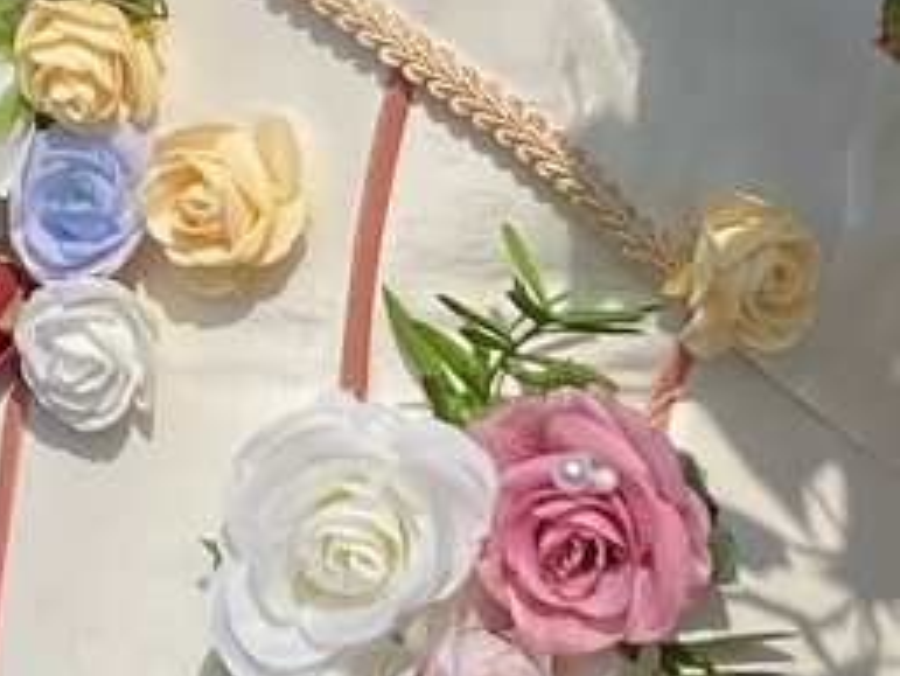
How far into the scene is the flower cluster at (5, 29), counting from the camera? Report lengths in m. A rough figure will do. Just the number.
1.2

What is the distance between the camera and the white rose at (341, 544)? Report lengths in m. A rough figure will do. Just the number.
1.2

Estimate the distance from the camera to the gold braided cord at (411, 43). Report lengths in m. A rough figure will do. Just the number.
1.2

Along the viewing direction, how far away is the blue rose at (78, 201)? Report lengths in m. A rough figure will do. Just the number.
1.2

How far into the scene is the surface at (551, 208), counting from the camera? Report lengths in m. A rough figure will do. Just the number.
1.2

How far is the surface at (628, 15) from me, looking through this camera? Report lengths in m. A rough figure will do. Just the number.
1.2

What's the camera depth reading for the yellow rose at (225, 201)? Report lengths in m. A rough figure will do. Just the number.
1.2

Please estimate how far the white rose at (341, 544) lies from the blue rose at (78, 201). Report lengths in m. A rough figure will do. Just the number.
0.1

